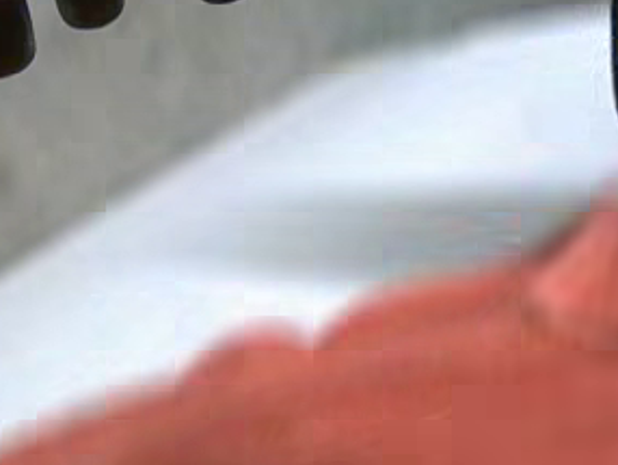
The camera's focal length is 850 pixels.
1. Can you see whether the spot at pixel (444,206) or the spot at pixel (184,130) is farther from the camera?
spot at pixel (184,130)
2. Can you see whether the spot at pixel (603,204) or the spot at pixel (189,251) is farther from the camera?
spot at pixel (189,251)
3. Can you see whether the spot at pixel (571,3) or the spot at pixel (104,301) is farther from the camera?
spot at pixel (571,3)
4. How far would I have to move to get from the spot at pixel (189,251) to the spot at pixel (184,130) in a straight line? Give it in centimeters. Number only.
30.1
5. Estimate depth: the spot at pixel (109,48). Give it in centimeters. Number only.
80.4
